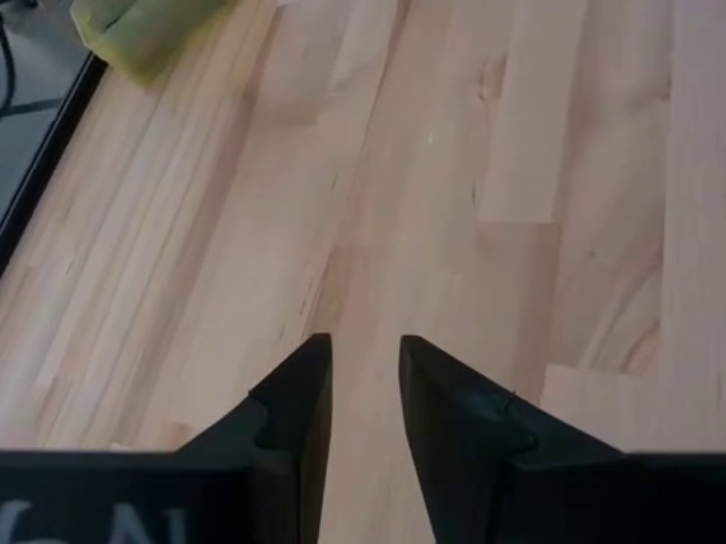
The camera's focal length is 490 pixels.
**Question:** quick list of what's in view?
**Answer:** Gripper jaws, wooden tabletop, yellow-green object, dark table edge

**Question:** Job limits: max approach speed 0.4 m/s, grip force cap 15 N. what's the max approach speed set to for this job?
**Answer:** The max approach speed is 0.4 m/s.

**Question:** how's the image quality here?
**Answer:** It's a bit soft and dim, but the wood grain and the jaw outlines are still readable.

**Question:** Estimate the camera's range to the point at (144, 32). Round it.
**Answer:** 50 cm

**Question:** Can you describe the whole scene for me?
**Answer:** Two black gripper jaws point out over a light wooden surface made of joined planks. A yellow-green item is partly visible at the top left, near a dark edge with a grey area beyond it. The wood between and just ahead of the jaws is clear.

